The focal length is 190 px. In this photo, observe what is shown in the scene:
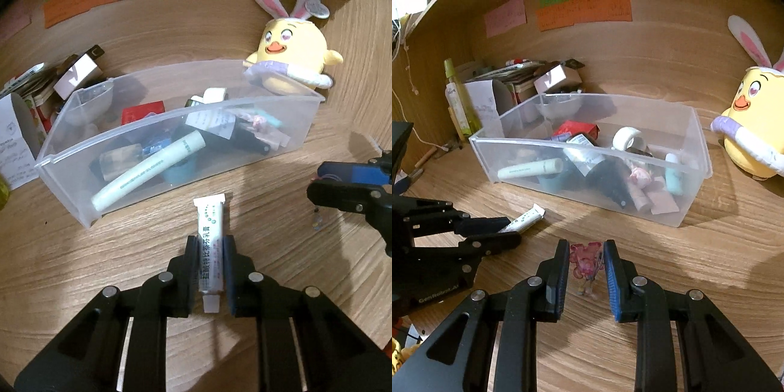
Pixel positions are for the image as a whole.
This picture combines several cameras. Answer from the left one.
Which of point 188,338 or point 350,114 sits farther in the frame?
point 350,114

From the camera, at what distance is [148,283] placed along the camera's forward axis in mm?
75

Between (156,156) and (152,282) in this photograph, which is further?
(156,156)

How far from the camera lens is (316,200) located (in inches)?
4.13

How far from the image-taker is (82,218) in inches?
5.37

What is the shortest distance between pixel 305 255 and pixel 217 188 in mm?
95

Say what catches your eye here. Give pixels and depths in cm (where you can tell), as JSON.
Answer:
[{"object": "clear plastic bin", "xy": [60, 150]}, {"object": "white ointment tube", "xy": [211, 235], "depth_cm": 12.2}]

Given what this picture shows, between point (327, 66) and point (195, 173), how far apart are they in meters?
0.384

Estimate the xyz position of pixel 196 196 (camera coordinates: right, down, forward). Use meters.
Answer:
(0.001, 0.000, 0.162)

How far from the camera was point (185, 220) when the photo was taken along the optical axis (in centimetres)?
14.8

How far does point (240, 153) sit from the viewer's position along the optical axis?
0.539ft

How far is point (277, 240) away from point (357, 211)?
67mm

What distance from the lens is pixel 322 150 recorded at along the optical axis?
198mm

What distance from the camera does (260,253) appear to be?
12.6cm

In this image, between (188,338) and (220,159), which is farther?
(220,159)

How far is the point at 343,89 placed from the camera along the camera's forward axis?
240mm

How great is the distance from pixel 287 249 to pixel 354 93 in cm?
35.2

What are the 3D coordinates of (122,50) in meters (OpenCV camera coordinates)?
(-0.141, -0.261, 0.239)
